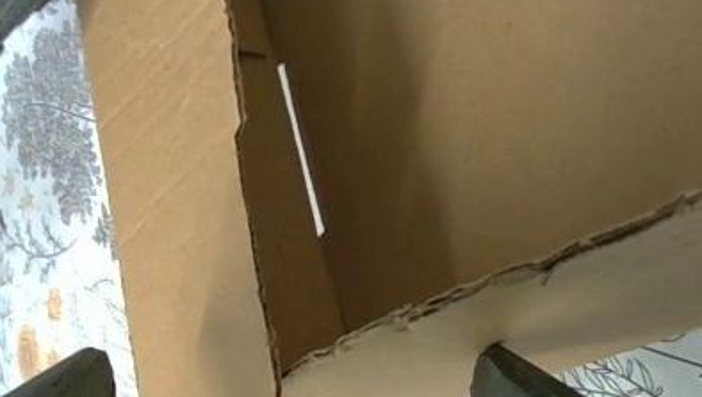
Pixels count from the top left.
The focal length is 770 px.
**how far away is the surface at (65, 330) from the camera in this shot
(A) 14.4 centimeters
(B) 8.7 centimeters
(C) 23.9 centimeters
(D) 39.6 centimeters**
(D)

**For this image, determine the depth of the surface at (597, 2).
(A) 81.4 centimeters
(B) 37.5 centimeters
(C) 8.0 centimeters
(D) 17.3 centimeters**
(D)

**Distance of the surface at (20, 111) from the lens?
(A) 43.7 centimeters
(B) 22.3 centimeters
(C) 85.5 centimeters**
(A)

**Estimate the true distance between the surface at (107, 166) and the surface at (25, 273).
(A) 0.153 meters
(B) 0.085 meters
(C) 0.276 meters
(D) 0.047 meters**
(C)

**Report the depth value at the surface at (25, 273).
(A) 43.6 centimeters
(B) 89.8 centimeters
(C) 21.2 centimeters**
(A)

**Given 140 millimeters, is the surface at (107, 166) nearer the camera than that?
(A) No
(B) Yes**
(A)

